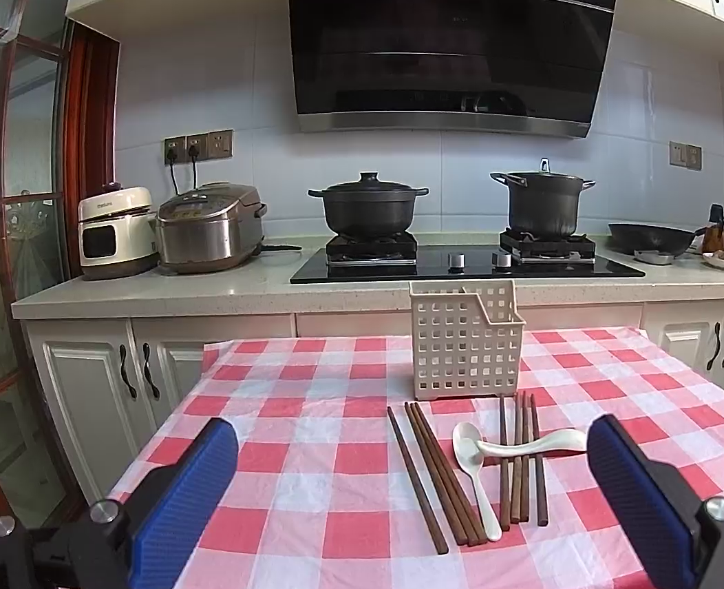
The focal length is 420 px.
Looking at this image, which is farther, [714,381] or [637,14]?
[637,14]

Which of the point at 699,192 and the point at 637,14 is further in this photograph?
the point at 699,192

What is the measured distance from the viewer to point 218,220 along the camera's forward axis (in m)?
0.979

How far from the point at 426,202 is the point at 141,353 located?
3.058 ft

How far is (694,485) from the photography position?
0.296 meters

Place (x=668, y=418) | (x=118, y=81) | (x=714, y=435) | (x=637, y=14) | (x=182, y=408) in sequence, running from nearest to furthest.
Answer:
(x=714, y=435) < (x=668, y=418) < (x=182, y=408) < (x=637, y=14) < (x=118, y=81)

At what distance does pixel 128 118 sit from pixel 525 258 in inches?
54.86

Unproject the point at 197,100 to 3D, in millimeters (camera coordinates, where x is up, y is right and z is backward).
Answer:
(643, -569, -1252)

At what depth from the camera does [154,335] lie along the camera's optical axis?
83.4 centimetres

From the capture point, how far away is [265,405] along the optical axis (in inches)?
21.84

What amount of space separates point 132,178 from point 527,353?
1.382 metres

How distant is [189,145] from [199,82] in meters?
0.221

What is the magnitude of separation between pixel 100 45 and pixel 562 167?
171.3cm

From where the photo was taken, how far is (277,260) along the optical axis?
44.76 inches

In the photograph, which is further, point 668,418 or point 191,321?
point 191,321

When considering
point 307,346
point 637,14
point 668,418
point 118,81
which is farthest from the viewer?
point 118,81

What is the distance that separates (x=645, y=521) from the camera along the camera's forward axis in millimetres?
66

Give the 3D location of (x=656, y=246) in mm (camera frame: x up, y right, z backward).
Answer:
(149, 876, -1046)

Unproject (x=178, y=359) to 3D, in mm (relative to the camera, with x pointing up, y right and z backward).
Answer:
(-135, -396, -846)

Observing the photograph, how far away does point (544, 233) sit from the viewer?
96.9 cm

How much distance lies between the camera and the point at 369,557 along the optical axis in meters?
0.294

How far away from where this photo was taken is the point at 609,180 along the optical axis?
4.131 feet

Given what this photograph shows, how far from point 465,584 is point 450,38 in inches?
45.94
